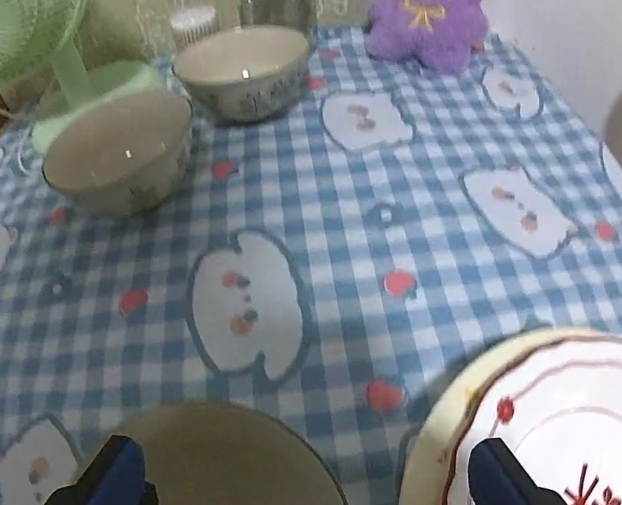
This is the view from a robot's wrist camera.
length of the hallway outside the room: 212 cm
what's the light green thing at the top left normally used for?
blowing air to cool people
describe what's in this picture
A table with a blue and white checked cloth holds bowls, plates, a purple plush and a green fan, with two dark gripper tips at the bottom edge.
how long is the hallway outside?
The hallway outside is 212 cm long.
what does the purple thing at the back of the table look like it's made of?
soft plush fabric
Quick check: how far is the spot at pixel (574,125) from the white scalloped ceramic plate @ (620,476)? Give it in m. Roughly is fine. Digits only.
0.35
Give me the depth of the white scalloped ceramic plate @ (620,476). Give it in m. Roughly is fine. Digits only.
0.18
